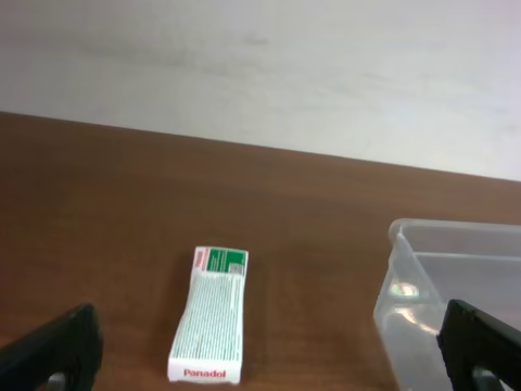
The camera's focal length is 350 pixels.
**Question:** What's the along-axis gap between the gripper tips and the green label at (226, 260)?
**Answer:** Still 0.194 m.

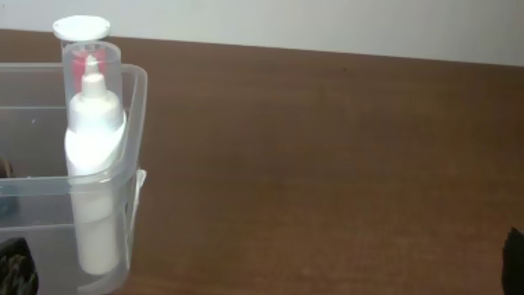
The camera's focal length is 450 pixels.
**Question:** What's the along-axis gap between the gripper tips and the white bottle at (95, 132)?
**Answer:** Still 0.140 m.

